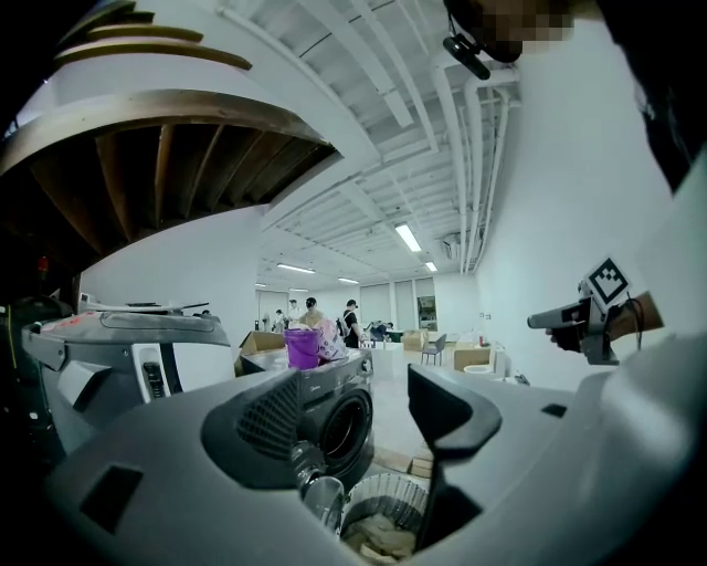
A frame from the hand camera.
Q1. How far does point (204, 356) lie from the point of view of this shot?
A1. Roughly 389 mm from the viewpoint.

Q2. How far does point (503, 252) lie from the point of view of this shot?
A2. Roughly 1957 mm from the viewpoint.

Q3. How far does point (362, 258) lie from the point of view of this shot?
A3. Roughly 4586 mm from the viewpoint.

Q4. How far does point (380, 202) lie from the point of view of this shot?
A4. Roughly 2250 mm from the viewpoint.

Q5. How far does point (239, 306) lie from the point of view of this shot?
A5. Roughly 1674 mm from the viewpoint.

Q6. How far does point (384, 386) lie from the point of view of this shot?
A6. Roughly 2813 mm from the viewpoint.

